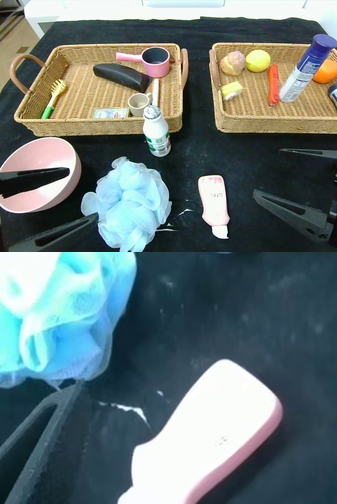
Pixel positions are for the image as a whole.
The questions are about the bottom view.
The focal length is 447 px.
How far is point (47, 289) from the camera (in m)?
0.255
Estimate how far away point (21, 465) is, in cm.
9.7
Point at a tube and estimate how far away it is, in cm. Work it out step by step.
Location: (207, 445)
Edge pixels: (162, 430), (220, 483)
Size in pixels = sqrt((220 - 162)^2 + (483 - 430)^2) = 79 px
True size ≈ 4.6 cm
Distance = focal length * true size / size in pixels = 447 * 4.6 / 79 = 26.0 cm
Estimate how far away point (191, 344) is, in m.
0.310
